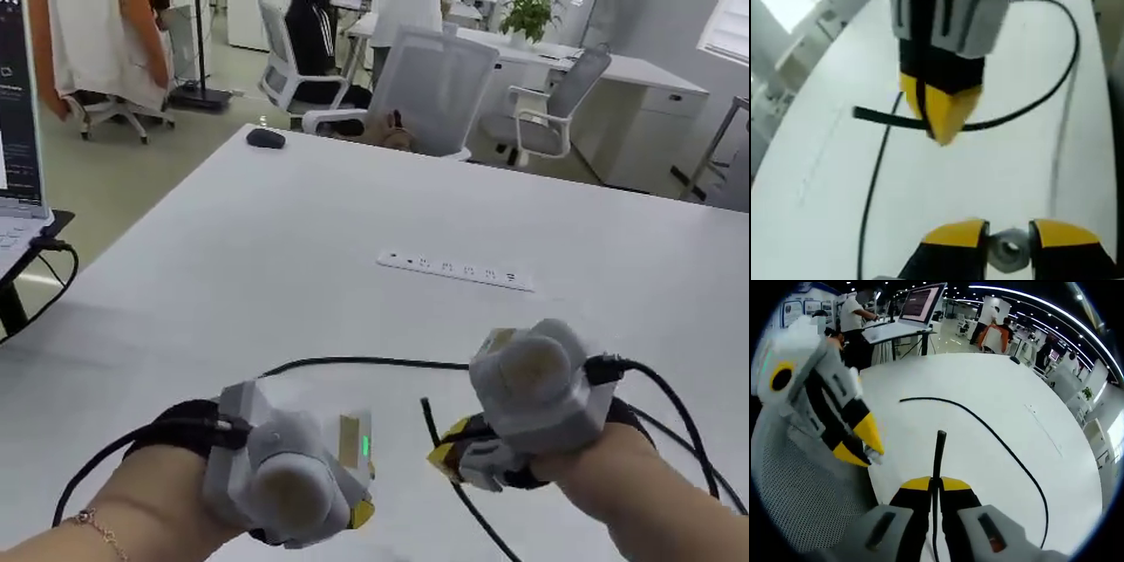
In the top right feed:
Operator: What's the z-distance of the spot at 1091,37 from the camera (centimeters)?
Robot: Approximately 28.4 cm
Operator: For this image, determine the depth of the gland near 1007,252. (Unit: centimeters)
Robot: Approximately 11.5 cm
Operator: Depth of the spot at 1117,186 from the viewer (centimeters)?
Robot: Approximately 19.4 cm
